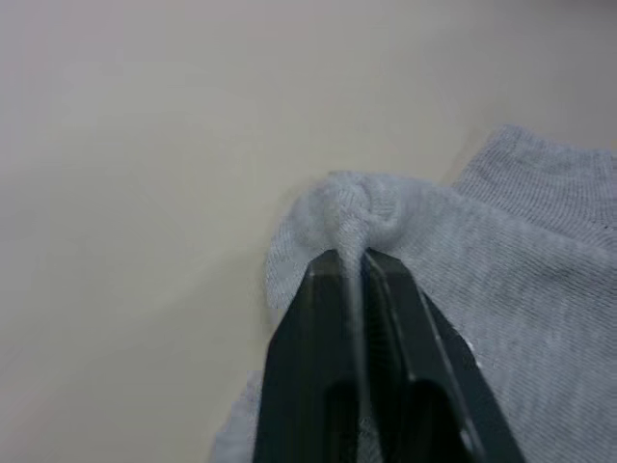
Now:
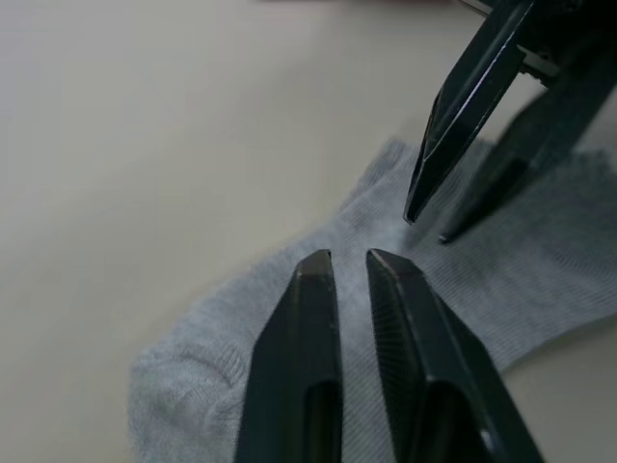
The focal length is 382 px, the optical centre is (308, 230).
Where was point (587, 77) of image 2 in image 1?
out of view
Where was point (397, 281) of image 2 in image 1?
on the gripper
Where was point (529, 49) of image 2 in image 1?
out of view
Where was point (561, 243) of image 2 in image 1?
out of view
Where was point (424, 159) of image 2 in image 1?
moved
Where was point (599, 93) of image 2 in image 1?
out of view
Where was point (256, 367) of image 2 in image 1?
on the gripper
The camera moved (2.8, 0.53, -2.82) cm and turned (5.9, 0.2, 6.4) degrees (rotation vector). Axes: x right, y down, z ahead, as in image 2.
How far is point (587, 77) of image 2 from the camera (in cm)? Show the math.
Match in image 1: out of view, so can't triangulate
Depth: about 10.9 cm
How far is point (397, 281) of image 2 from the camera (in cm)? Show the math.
Match in image 1: it moves with the camera, so can't triangulate
Depth: about 7.4 cm
